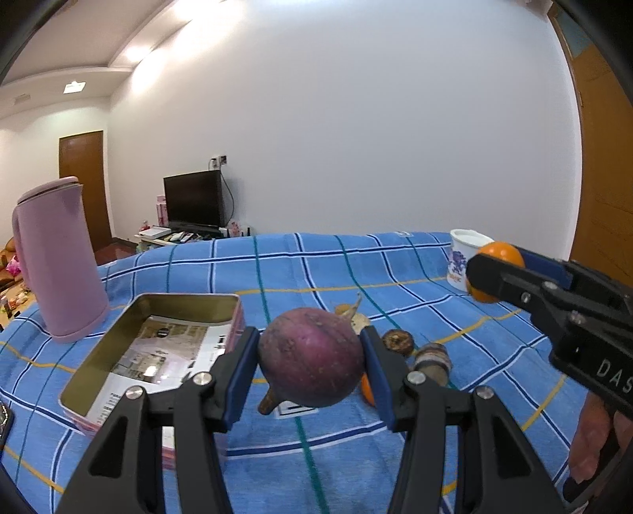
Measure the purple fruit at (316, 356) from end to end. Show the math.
True span ~ 4.5 cm
Opposite edges: (259, 364), (363, 350)
Apparent span = sqrt((363 - 259)**2 + (364 - 350)**2) = 105 px
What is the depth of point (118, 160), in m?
2.43
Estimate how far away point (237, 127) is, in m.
1.52
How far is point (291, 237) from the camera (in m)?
0.44
